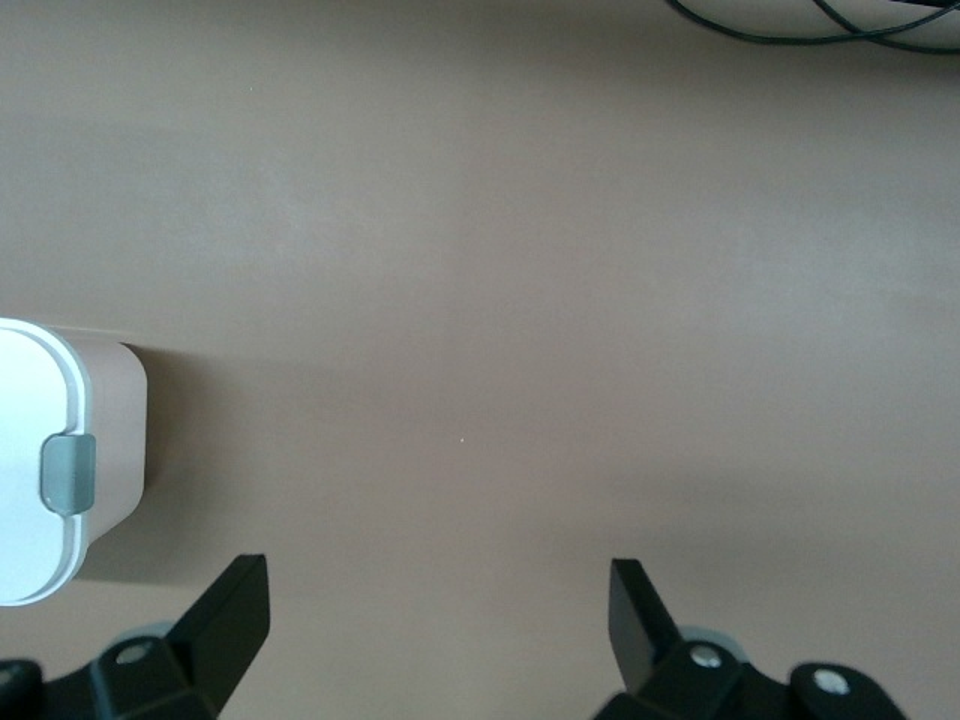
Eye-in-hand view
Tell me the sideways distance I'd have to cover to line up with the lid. 33 centimeters to the left
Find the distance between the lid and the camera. Around 46 centimeters
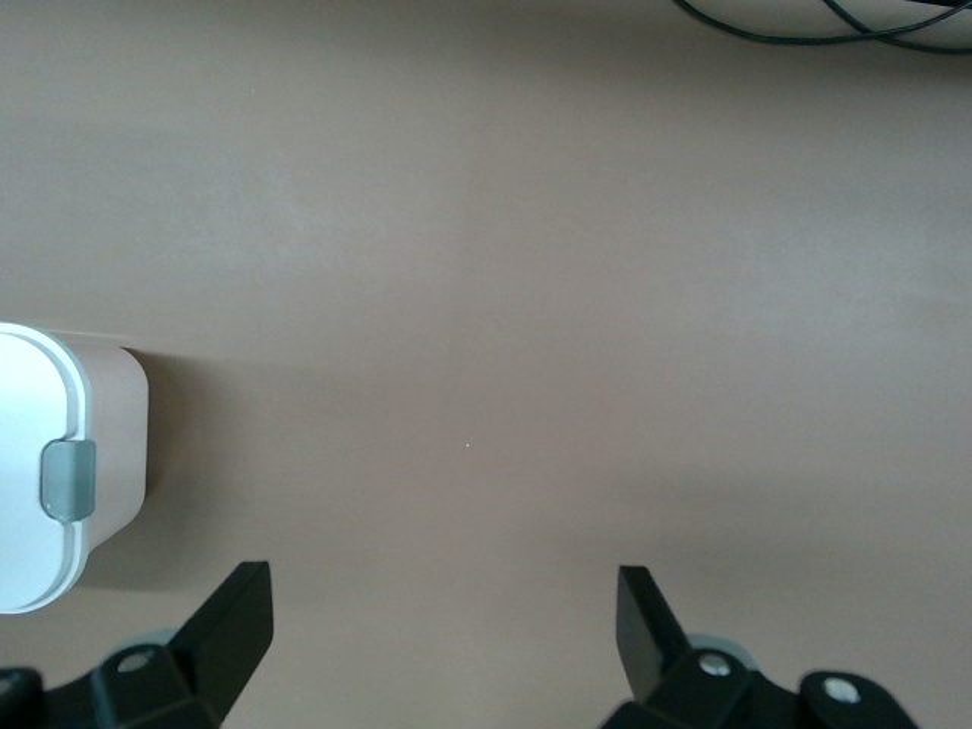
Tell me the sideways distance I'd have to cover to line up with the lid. 33 centimeters to the left
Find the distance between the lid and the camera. Around 46 centimeters
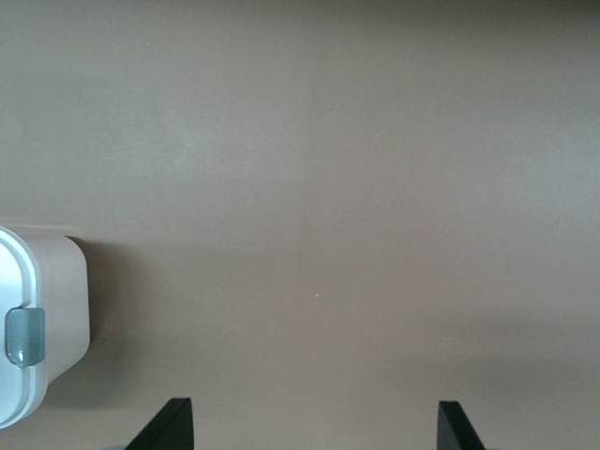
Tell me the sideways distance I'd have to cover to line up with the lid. 34 centimeters to the left
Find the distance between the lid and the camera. Around 45 centimeters
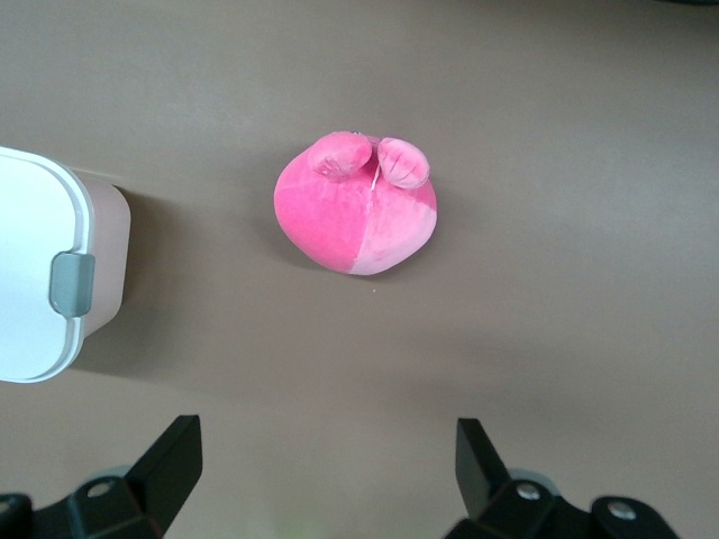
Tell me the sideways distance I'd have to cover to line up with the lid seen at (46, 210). 29 centimeters to the left
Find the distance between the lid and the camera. Around 42 centimeters
